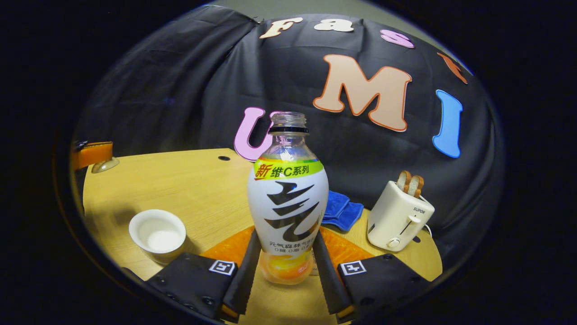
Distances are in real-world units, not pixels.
**Question:** How far does point 237,82 sit from point 341,95? Round it.
**Answer:** 65 cm.

**Question:** Does the camera see point 243,81 from a shorter distance than point 295,255?
**Answer:** No.

**Question:** Estimate, in the real 3D scene, the distance from point 295,255 to point 184,161. Round it.
**Answer:** 58 cm.

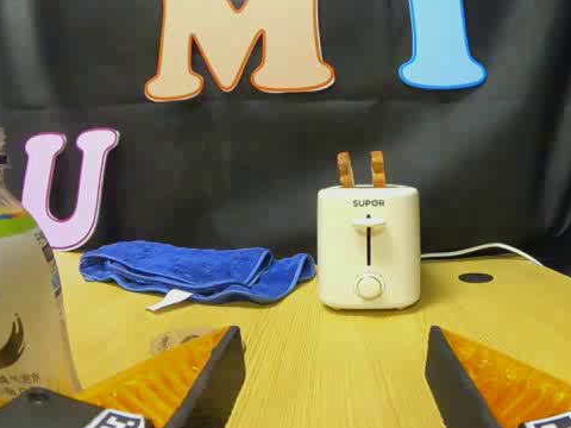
**Question:** How far does point 75,249 sit from point 339,291? Round it.
**Answer:** 61 cm.

**Question:** Does the camera see point 75,249 from a shorter distance than point 167,383?
**Answer:** No.

**Question:** Estimate, in the real 3D scene, the distance from point 432,315 to point 460,8. Round it.
**Answer:** 65 cm.

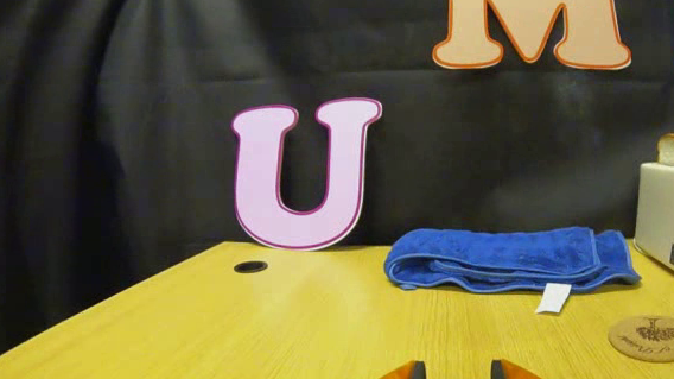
**Question:** How far does point 296,18 sit from point 254,188? Round it.
**Answer:** 40 cm.

**Question:** Does the camera see point 258,355 from a shorter distance than point 379,128?
**Answer:** Yes.

**Question:** Estimate, in the real 3D scene, the distance from point 265,115 to point 258,355. Round it.
**Answer:** 58 cm.

